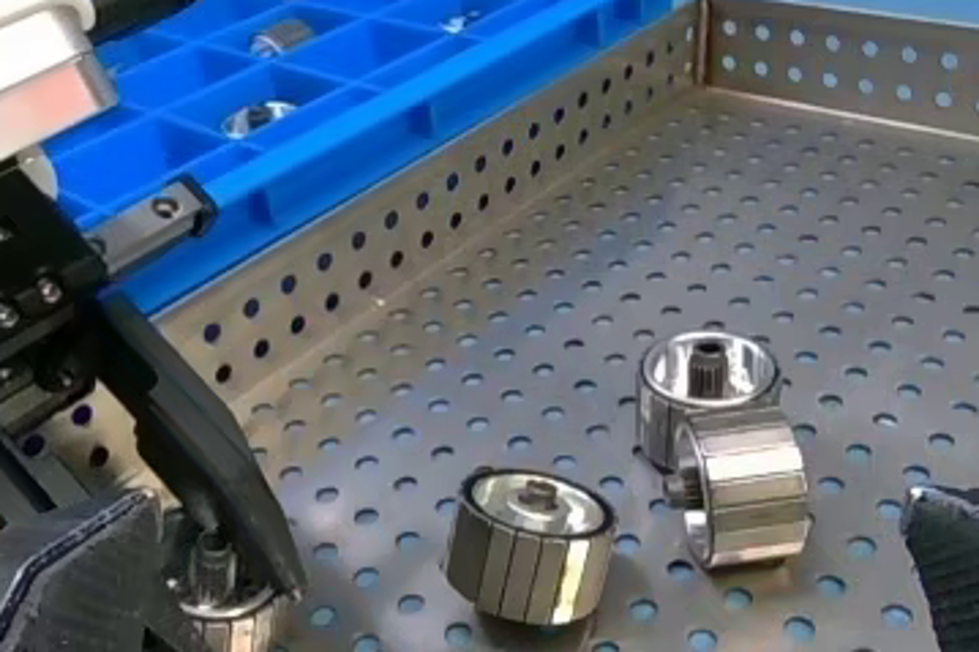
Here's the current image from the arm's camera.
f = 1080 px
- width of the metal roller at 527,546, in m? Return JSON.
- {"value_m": 0.032}
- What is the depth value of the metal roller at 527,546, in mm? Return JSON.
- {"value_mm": 218}
